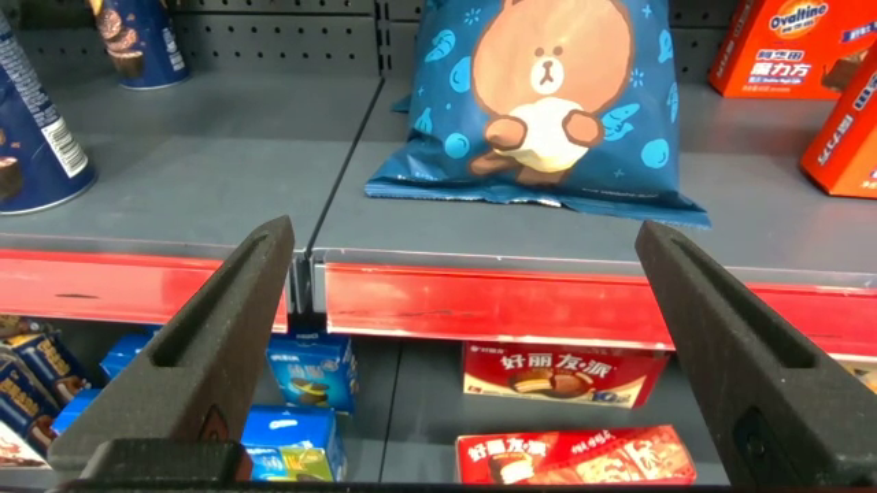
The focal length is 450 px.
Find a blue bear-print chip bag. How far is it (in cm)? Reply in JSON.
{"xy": [543, 122], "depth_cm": 25.5}
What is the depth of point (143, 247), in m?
0.263
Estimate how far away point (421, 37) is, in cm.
29.8
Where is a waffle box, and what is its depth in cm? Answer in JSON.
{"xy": [570, 374], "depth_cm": 59.6}
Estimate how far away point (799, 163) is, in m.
0.332
